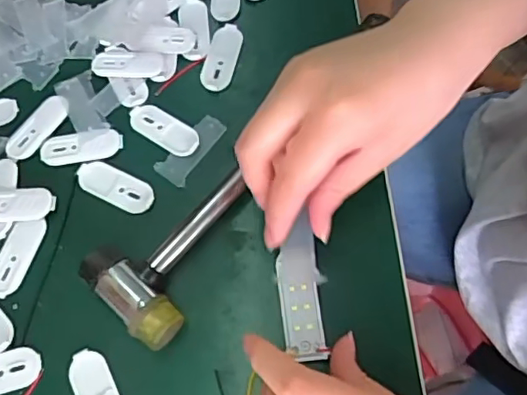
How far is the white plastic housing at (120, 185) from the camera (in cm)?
33.3
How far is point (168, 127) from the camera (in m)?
0.344
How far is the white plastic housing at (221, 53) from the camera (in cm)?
36.7
